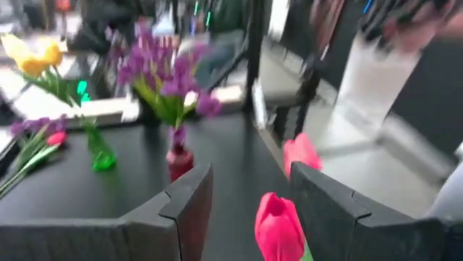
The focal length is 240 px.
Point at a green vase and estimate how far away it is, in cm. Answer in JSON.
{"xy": [103, 156], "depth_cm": 59.8}
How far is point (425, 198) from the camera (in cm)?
173.5
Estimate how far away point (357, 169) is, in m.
1.97
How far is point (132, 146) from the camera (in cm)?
68.7
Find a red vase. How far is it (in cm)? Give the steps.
Location: (179, 156)
Edge pixels: (168, 164), (193, 159)
Size in pixels = sqrt((193 - 168)^2 + (164 - 159)^2) = 25 px
Real size ≈ 5.6 cm
Depth = focal length * real size / size in pixels = 240 * 5.6 / 25 = 53.8 cm
